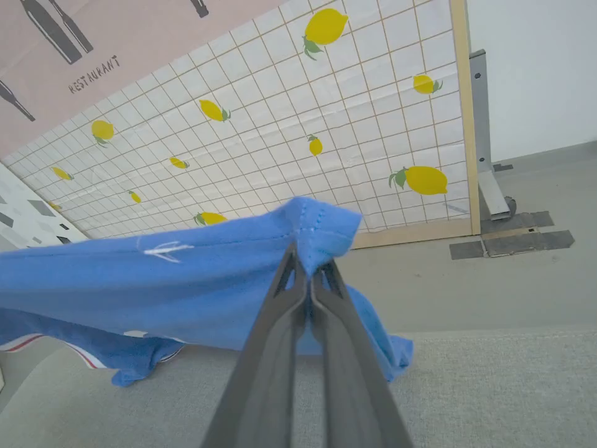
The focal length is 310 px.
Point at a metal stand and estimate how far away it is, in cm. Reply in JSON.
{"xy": [492, 195], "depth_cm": 71.8}
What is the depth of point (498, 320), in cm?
59.7
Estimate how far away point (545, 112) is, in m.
0.69
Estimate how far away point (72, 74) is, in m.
0.66
